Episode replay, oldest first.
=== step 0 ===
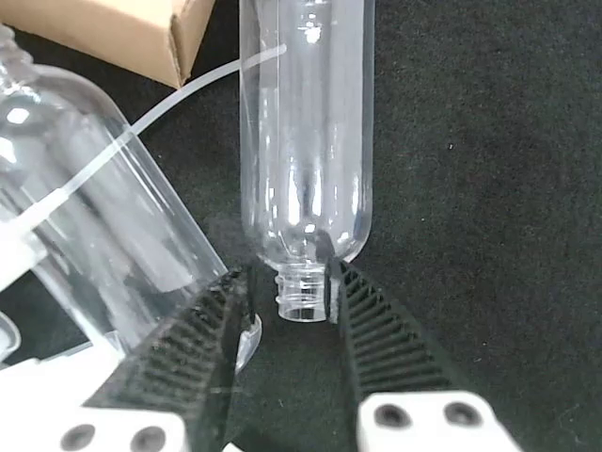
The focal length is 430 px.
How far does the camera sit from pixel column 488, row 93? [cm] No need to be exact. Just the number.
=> 17
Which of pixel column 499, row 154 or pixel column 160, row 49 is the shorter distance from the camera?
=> pixel column 160, row 49
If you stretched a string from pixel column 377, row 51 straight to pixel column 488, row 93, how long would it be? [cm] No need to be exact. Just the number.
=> 5
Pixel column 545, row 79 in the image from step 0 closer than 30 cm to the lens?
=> yes
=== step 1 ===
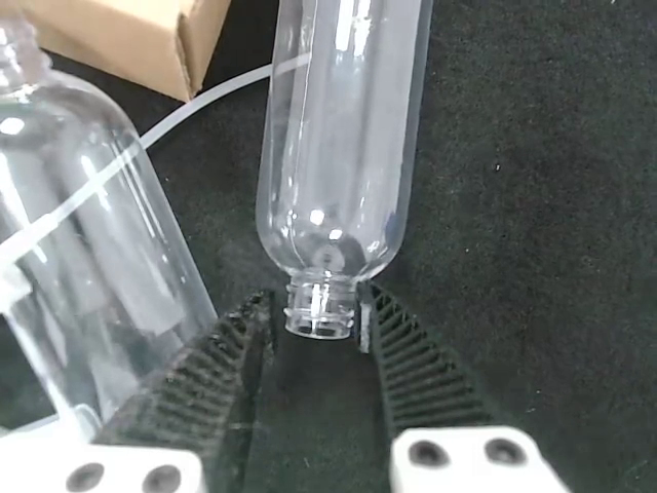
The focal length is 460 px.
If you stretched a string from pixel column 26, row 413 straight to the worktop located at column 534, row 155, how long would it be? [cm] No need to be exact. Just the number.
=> 18
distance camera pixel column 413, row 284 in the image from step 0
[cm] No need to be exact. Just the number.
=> 17
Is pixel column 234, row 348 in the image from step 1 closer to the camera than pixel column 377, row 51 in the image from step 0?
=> yes
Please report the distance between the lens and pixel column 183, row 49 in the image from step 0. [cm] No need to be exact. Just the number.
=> 13
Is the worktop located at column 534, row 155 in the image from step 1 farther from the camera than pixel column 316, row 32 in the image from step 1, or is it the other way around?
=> worktop located at column 534, row 155 in the image from step 1
